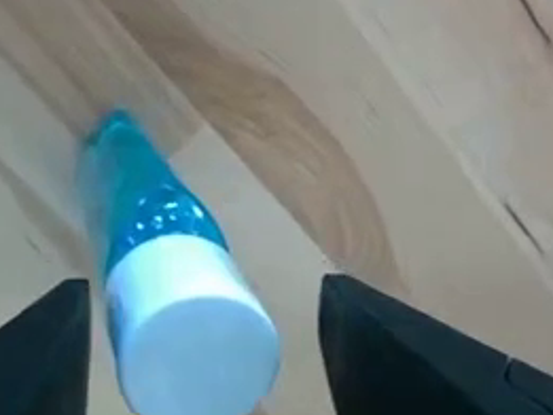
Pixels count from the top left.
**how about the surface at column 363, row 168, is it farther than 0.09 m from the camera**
yep

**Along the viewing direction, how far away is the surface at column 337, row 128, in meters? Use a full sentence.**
The camera is separated from the surface at column 337, row 128 by 0.195 m.

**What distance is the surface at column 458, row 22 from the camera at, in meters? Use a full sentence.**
From where the picture was taken, the surface at column 458, row 22 is about 0.196 m away.

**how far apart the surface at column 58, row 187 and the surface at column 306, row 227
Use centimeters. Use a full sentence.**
The straight-line distance between the surface at column 58, row 187 and the surface at column 306, row 227 is 7.2 cm.

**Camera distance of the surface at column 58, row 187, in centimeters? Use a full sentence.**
Seen from the camera, the surface at column 58, row 187 lies at a depth of 17.6 cm.

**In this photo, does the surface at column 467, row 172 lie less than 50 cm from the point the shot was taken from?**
yep

